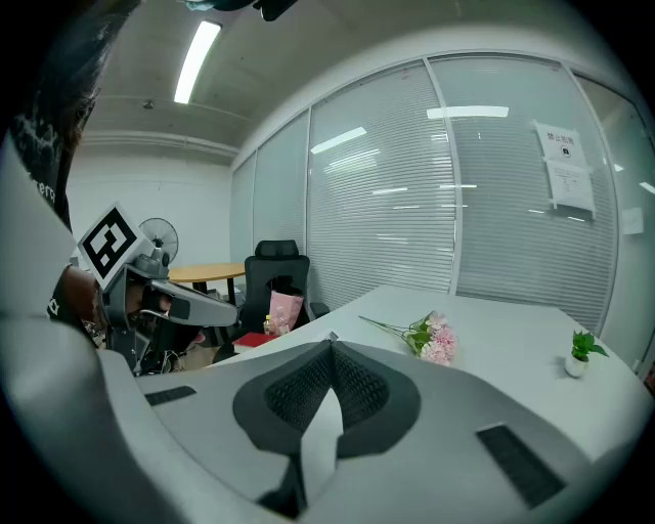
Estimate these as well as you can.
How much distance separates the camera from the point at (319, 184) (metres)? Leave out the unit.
1.21
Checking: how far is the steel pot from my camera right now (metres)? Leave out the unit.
Not in this picture.
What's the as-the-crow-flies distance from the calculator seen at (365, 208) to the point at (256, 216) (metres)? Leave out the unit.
No calculator in view.
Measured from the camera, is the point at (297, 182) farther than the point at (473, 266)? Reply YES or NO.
YES.
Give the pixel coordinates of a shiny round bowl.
Not visible.
